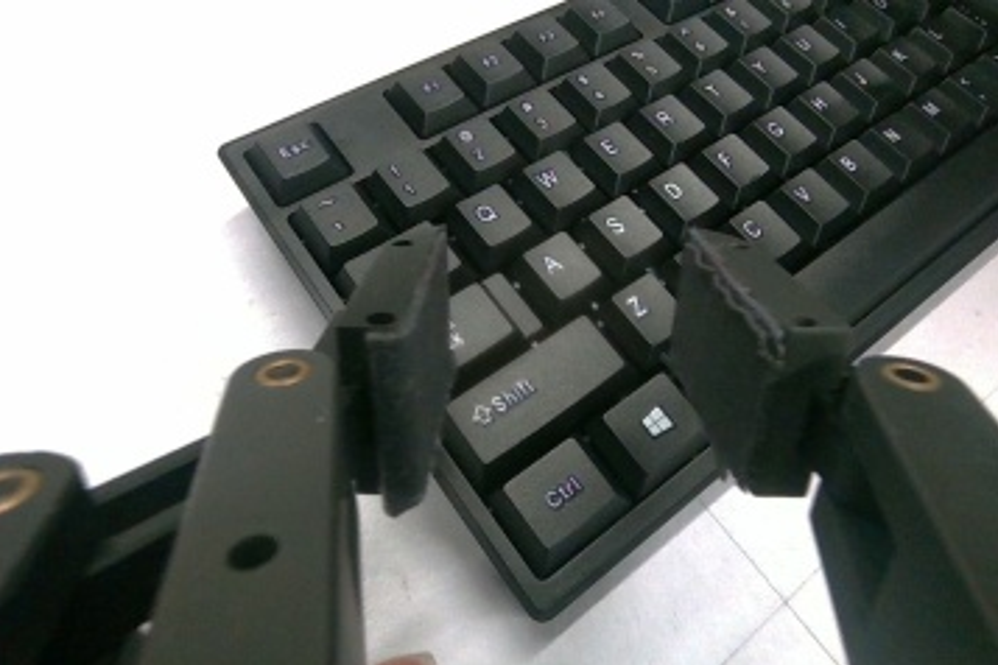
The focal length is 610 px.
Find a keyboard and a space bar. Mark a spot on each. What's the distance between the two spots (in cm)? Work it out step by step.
Keyboard: pixel (851, 132), depth ≈ 16.6 cm
Space bar: pixel (904, 236), depth ≈ 15.0 cm
Offset across the image ≈ 3.1 cm
Depth offset = 16.6 − 15.0 = 1.6 cm
Total distance = √(offset across the image² + depth offset²) = √(3.1² + 1.6²) = 3.5 cm
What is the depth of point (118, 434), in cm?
12.7
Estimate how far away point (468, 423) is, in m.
0.115
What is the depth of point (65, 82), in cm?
17.0
